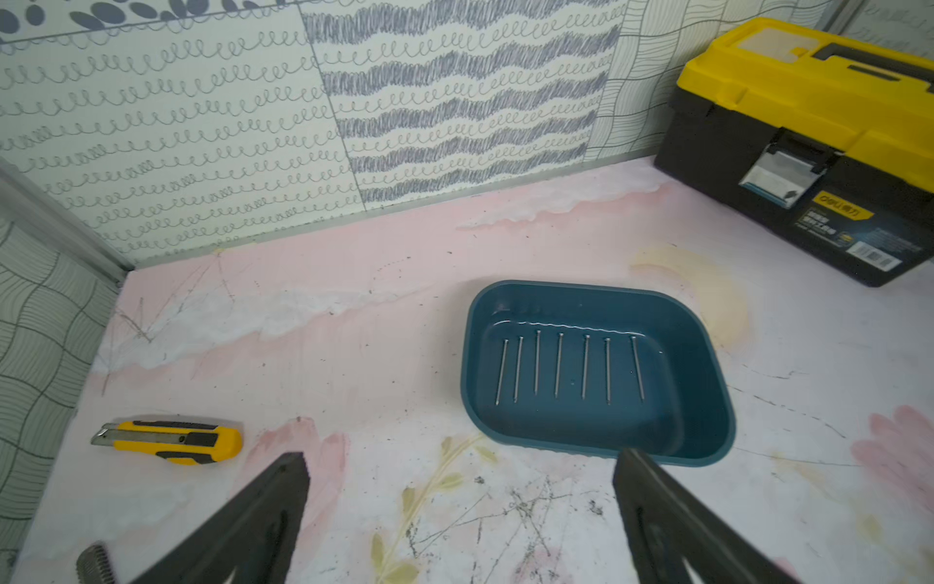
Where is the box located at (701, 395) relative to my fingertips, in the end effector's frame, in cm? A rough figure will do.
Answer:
In the end effector's own frame, reaching the box located at (701, 395) takes a move of 25 centimeters to the right, 16 centimeters down and 20 centimeters forward.
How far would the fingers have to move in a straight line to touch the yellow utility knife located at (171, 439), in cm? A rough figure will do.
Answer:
40 centimeters.
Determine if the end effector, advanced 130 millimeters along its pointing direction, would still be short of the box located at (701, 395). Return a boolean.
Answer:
True
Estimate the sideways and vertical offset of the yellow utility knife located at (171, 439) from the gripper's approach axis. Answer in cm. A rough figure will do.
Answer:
You'd move 30 centimeters to the left and 20 centimeters down.
